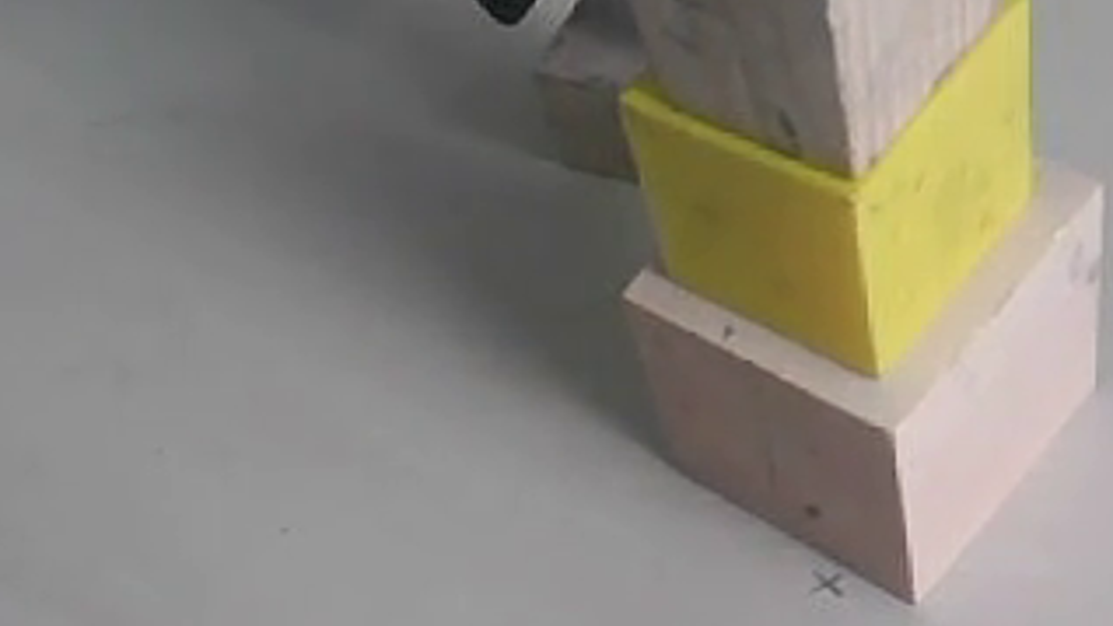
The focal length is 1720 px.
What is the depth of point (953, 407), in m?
0.40
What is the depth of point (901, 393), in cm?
38.0
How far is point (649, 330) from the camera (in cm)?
42.2
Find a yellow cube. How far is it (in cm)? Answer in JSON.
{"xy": [845, 264], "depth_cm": 35.4}
